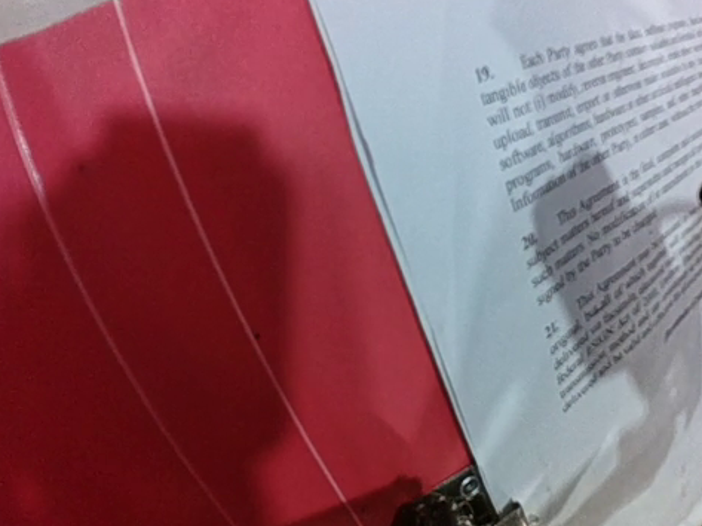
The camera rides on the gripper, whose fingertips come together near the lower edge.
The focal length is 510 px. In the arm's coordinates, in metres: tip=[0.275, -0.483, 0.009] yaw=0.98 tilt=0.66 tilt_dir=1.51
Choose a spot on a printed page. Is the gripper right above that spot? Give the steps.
Printed page: pixel (549, 75)
Where the gripper would land: (410, 510)
Error right in the image ≈ 0.037 m
Error up in the image ≈ 0.092 m
Image right, in the arm's axes = (cos(yaw), sin(yaw)) = (cos(0.98), sin(0.98)) = (0.557, 0.830)
Image up, in the arm's axes = (-sin(yaw), cos(yaw)) = (-0.830, 0.557)
Move = error right × image right + error up × image up = 0.037 × (0.557, 0.830) + 0.092 × (-0.830, 0.557) = (-0.056, 0.082) m
Goal = tip + move = (0.275, -0.483) + (-0.056, 0.082) = (0.219, -0.401) m
Length of the move = √((-0.056)² + 0.082²) = 0.099 m
Lined up (within 0.02 m)? 0.099 ≥ 0.02, so no
